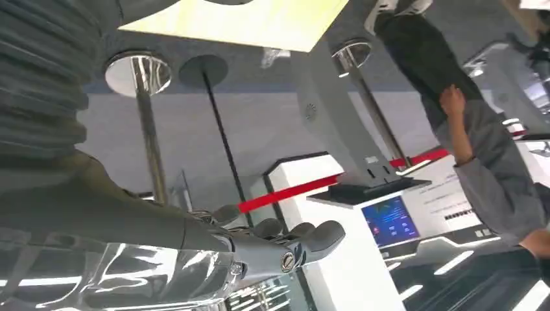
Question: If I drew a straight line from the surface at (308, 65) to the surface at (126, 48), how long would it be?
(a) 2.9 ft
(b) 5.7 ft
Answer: a

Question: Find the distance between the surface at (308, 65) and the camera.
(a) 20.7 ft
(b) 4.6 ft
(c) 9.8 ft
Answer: b

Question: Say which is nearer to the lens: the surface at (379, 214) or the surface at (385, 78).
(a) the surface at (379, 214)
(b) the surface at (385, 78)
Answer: b

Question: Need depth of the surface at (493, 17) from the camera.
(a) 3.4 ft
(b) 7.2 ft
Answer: b

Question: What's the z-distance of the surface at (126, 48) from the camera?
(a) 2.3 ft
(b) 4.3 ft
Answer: b

